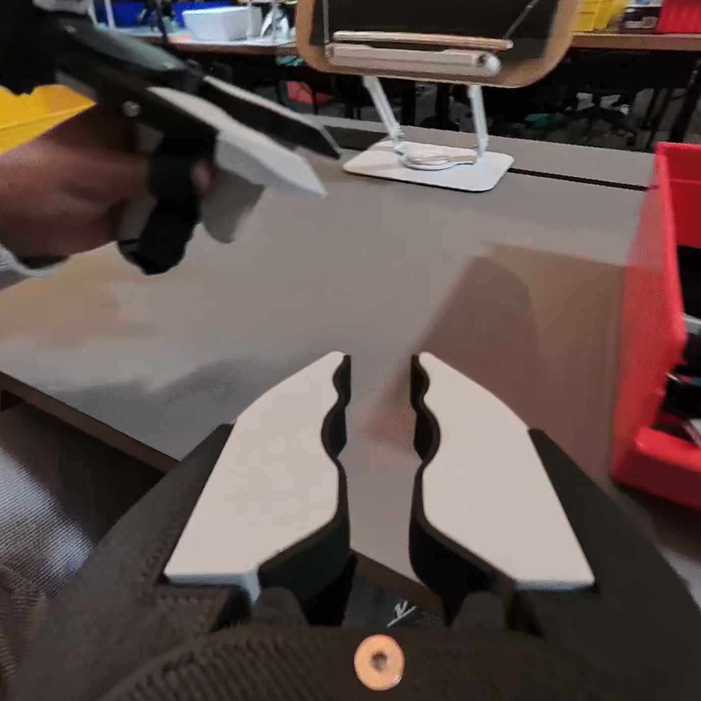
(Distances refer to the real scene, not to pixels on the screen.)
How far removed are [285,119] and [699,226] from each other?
354 millimetres

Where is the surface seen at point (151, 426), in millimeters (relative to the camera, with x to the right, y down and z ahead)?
(-125, 51, 269)

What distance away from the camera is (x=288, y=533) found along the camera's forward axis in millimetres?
69

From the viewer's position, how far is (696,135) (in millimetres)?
3161

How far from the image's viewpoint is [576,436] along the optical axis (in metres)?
0.239

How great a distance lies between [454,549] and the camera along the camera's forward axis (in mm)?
65

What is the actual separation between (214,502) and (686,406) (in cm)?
28.4

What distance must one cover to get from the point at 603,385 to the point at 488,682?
27.6cm

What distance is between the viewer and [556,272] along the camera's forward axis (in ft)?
1.259

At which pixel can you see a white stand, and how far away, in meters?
[427,158], 0.622 meters

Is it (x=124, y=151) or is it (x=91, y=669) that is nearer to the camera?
(x=91, y=669)

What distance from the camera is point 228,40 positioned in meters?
2.161

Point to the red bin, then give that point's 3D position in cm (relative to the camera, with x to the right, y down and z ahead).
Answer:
(653, 368), at (13.2, 0.9, 16.7)

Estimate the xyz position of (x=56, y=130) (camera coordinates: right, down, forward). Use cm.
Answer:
(-14.9, -11.0, 23.2)

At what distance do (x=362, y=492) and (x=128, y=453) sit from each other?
16.1cm

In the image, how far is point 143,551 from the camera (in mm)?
67

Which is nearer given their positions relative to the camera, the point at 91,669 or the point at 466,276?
the point at 91,669

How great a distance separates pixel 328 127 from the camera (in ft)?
2.689
